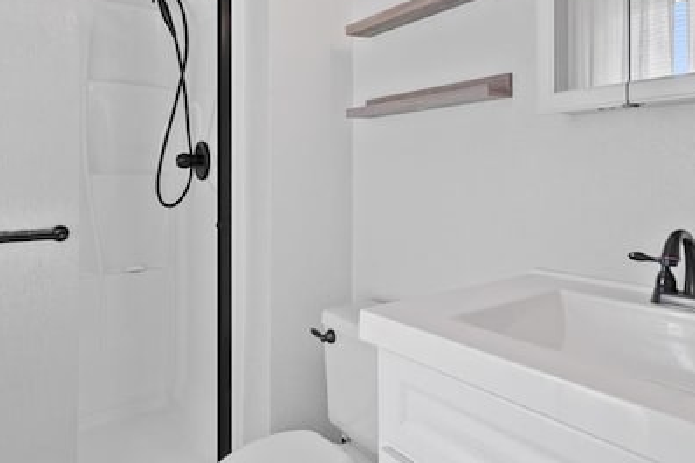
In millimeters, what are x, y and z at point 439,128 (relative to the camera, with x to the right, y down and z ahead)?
(263, -297, 1480)

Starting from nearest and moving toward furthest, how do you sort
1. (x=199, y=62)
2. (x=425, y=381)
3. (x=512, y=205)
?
(x=425, y=381), (x=512, y=205), (x=199, y=62)

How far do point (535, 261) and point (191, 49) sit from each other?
1397 mm

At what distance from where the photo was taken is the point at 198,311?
200 centimetres

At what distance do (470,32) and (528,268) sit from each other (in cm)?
64

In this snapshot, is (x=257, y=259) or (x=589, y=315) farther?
(x=257, y=259)

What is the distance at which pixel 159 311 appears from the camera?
2075mm

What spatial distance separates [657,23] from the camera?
94 cm

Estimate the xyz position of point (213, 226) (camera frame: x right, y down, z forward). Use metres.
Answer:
(-0.47, -0.03, 1.90)

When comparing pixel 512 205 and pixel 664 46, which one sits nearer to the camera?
pixel 664 46

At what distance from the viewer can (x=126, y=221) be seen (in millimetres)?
1993

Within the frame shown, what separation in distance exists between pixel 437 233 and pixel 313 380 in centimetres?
67

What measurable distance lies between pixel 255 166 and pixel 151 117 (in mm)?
546

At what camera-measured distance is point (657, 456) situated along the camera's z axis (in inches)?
21.5

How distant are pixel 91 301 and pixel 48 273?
0.23m

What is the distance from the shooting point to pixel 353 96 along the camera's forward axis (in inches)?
71.8

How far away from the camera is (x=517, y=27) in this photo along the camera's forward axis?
1.24 metres

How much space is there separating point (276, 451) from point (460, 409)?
77cm

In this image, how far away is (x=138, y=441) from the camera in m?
1.99

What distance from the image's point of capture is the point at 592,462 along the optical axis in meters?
0.61

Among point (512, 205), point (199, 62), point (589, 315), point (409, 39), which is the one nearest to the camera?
point (589, 315)

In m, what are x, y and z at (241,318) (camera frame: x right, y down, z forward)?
(-0.34, 0.28, 1.79)

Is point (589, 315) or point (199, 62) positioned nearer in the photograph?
point (589, 315)
